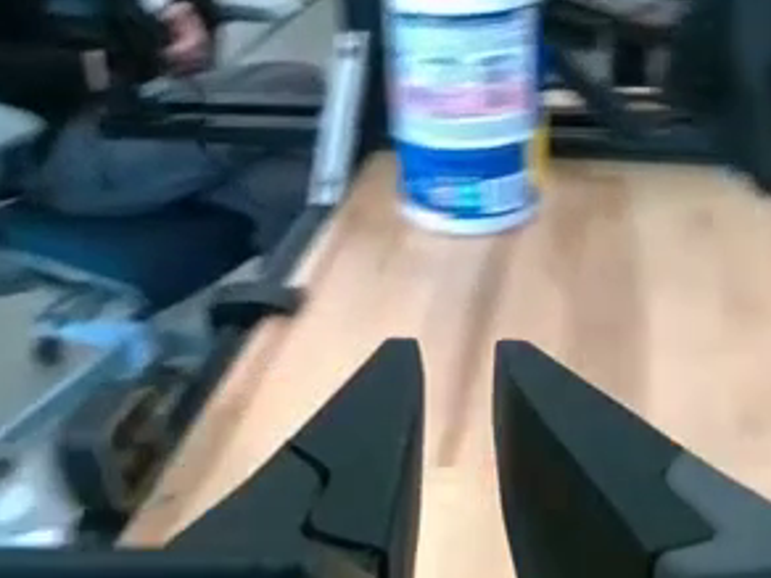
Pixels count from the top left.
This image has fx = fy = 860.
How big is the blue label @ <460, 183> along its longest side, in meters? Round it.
0.09 meters
